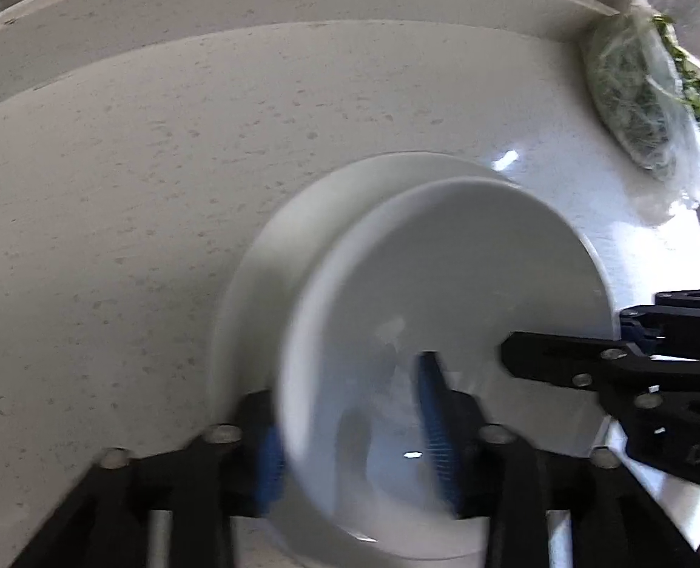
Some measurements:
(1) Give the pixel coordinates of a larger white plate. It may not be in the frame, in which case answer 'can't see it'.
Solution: (272, 244)
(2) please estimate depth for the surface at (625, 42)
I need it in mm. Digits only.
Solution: 235
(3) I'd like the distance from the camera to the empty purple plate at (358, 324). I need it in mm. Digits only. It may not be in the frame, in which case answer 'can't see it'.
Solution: can't see it
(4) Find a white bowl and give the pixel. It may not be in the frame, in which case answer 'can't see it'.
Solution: (430, 305)
